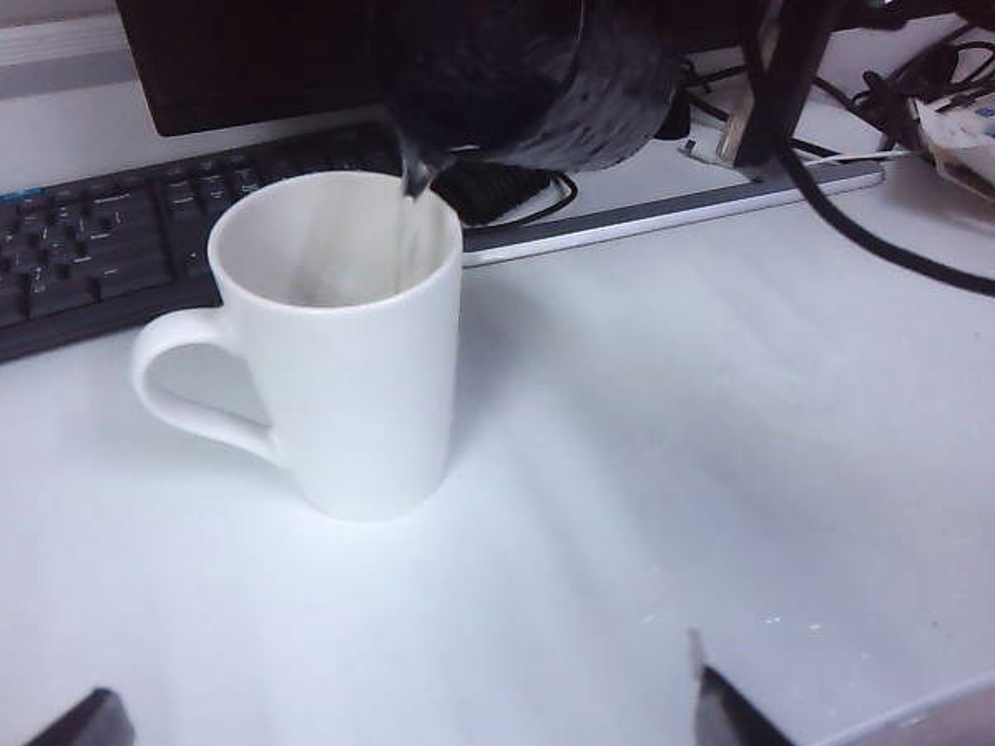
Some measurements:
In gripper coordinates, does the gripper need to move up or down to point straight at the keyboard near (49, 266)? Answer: down
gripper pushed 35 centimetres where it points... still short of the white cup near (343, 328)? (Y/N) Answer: N.
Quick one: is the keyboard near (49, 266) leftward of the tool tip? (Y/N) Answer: Y.
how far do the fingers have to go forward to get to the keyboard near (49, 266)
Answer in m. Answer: 0.321
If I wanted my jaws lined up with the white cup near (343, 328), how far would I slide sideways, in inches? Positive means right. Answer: -1.4
